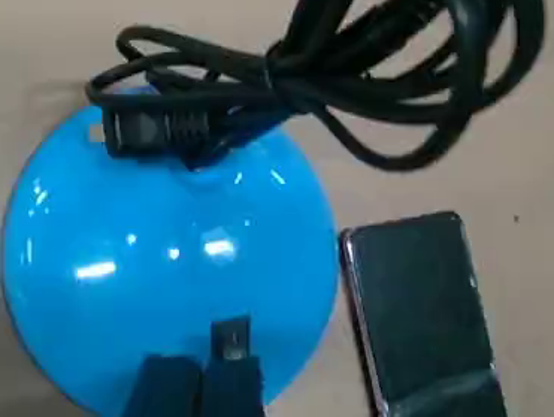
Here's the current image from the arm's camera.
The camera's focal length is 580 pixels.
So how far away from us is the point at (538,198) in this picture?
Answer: About 34.7 cm
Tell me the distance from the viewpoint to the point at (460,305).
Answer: About 29.5 cm
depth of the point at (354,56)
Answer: About 13.5 cm
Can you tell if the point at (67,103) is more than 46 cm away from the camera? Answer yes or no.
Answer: No
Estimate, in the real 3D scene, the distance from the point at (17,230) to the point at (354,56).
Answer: About 13.6 cm
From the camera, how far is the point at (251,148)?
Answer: About 25.0 cm
